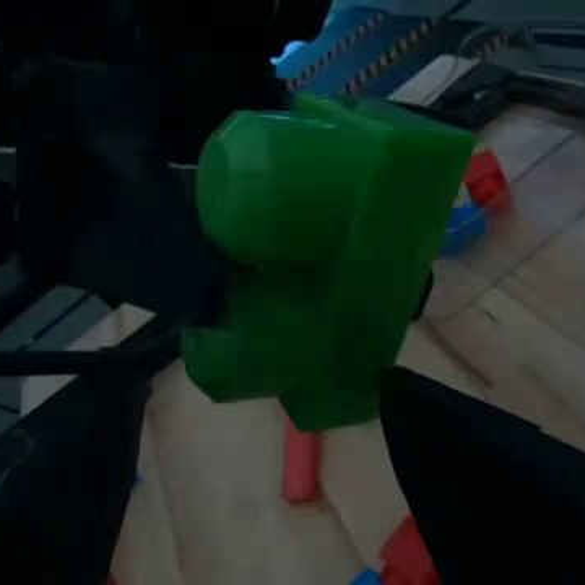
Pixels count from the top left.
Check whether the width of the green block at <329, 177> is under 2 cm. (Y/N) N
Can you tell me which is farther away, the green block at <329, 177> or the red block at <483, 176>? red block
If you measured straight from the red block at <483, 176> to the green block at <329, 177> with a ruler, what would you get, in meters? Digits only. 0.451
